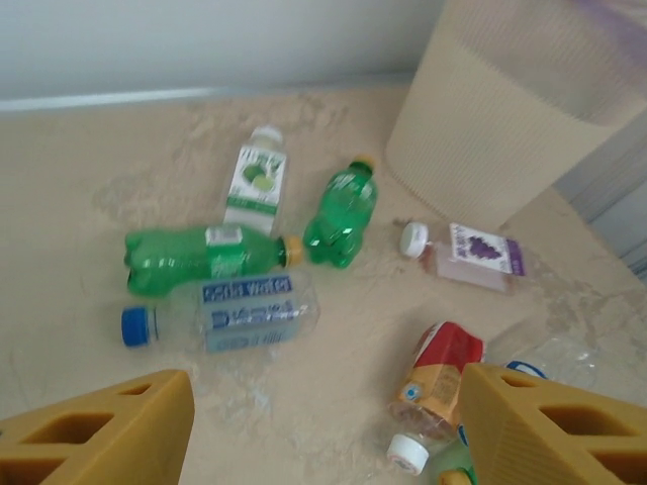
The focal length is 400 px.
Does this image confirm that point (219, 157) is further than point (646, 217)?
No

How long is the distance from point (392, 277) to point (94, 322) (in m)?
0.30

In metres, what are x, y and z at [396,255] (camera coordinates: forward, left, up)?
(0.477, -0.093, -0.018)

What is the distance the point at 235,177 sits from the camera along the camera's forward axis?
428mm

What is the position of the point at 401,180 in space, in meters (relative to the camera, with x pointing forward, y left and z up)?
(0.549, -0.115, 0.083)

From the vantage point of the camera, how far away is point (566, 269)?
54.3 centimetres

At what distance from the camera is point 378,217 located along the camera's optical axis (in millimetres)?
504

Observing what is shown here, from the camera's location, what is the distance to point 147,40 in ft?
1.79

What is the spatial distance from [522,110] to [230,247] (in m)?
0.31

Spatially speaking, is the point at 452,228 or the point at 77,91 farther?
the point at 77,91

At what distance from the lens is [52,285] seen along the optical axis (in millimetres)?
352

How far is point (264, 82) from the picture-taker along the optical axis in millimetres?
610

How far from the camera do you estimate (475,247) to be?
0.46m

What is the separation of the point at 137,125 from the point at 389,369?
0.41 m

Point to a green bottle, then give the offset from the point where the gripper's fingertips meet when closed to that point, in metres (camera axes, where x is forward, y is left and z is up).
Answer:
(207, 258), offset (0.250, 0.098, 0.018)

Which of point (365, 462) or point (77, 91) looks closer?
point (365, 462)

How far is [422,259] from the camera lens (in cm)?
48.1

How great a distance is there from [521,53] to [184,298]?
371mm

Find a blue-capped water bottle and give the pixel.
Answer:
(244, 314)
